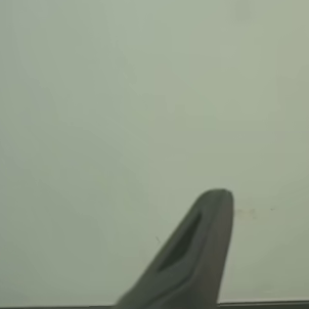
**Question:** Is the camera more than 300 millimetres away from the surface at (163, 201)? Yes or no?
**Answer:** yes

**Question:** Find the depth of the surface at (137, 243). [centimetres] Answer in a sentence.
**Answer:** From the lens, the surface at (137, 243) is about 75.0 centimetres away.

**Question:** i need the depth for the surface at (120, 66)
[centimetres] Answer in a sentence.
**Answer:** Along the camera's viewing axis, the surface at (120, 66) is 64.1 centimetres out.

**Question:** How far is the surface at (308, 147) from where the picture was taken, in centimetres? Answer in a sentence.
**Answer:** In camera coordinates, the surface at (308, 147) has a depth of 59.6 centimetres.

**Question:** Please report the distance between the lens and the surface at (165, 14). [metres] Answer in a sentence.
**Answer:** From the viewpoint of this photo, the surface at (165, 14) is 0.593 metres away.

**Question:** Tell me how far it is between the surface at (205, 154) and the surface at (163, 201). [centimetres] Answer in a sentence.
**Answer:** From the surface at (205, 154) to the surface at (163, 201) it is 9.4 centimetres.

